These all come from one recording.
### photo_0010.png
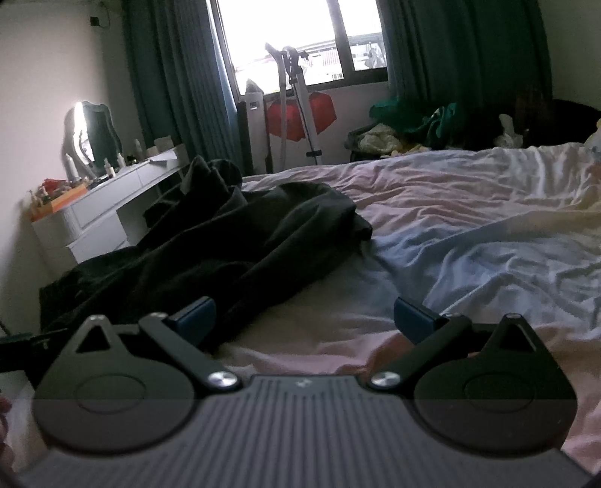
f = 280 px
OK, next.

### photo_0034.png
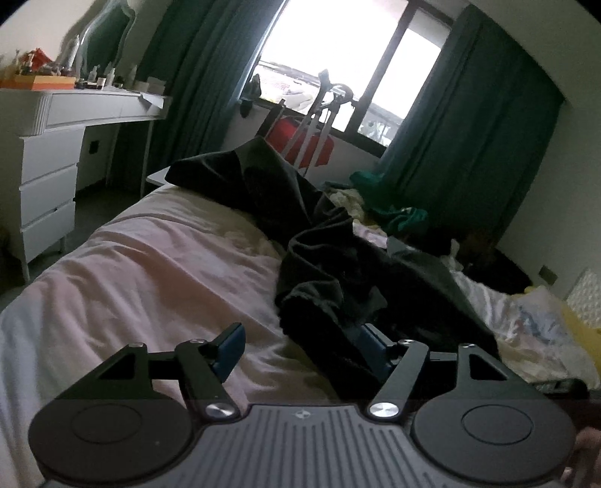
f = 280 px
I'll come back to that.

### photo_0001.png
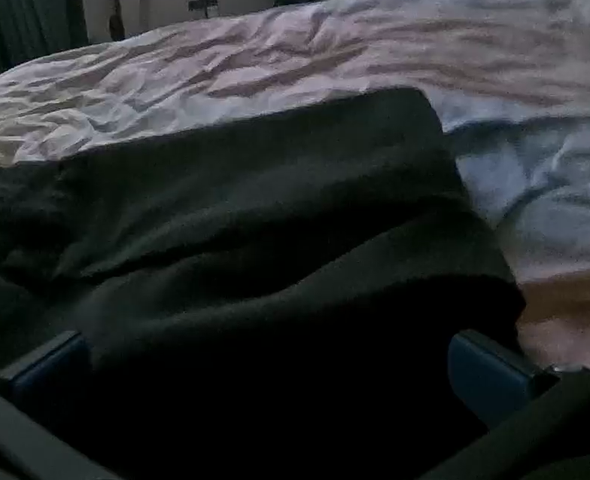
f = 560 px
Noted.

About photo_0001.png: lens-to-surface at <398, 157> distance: 28.3 cm
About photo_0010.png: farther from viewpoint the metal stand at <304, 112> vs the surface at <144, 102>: the surface at <144, 102>
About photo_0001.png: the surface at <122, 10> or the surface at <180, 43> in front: the surface at <180, 43>
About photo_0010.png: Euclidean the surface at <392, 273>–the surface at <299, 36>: 193.6 cm
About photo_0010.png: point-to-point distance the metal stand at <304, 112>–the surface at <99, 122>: 147.9 cm
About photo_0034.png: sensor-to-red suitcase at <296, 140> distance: 138.8 cm
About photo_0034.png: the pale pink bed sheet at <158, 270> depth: 29.7 cm
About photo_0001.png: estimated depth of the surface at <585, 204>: 32.8 cm
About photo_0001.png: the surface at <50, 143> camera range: 54.0 cm
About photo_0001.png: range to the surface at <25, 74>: 70.8 cm
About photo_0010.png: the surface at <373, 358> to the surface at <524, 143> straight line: 132.2 cm
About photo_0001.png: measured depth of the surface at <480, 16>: 59.6 cm
